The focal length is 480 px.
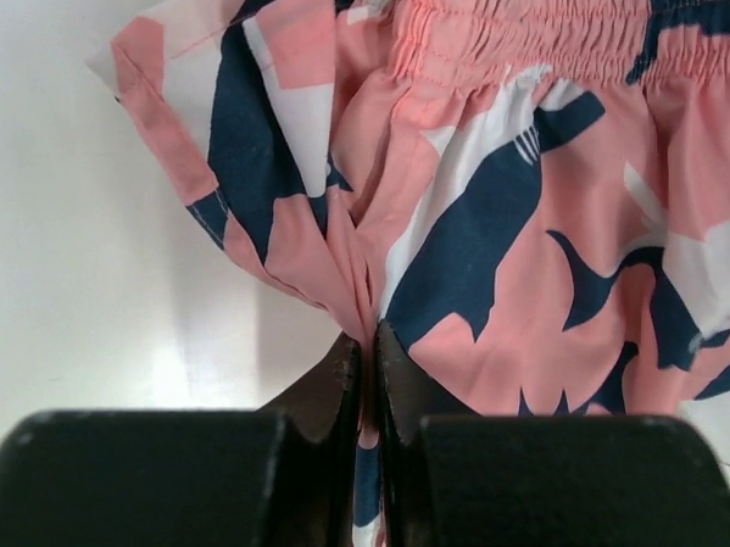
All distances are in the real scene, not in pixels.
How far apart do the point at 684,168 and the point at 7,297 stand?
0.303m

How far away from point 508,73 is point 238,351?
0.634 feet

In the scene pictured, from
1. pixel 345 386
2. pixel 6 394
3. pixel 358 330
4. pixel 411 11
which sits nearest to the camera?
pixel 345 386

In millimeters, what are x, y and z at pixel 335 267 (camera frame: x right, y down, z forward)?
(-8, -2, 139)

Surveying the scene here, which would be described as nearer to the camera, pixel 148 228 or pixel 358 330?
pixel 358 330

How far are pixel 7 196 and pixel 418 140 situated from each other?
0.186 metres

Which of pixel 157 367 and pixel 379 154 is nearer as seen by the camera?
pixel 379 154

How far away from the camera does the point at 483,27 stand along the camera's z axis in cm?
17.9

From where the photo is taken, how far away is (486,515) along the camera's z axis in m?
0.031

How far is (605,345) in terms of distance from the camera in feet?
0.671

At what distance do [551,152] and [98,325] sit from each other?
22.9cm

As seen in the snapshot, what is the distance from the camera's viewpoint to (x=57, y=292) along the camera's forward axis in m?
0.232

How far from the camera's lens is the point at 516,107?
19.6 cm

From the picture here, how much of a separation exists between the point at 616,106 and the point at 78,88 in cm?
23.9

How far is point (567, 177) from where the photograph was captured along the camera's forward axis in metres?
0.200

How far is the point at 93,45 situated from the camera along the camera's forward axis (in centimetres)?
21.7

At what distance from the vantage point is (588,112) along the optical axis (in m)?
0.197

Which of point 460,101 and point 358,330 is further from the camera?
point 460,101

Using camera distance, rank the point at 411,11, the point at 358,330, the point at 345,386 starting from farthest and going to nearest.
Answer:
the point at 411,11, the point at 358,330, the point at 345,386

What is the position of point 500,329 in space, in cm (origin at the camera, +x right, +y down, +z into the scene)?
(5.6, 2.2, 19.6)

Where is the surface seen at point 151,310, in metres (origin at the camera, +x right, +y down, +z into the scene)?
(-0.109, 0.018, 0.247)

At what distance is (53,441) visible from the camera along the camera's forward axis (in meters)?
0.035
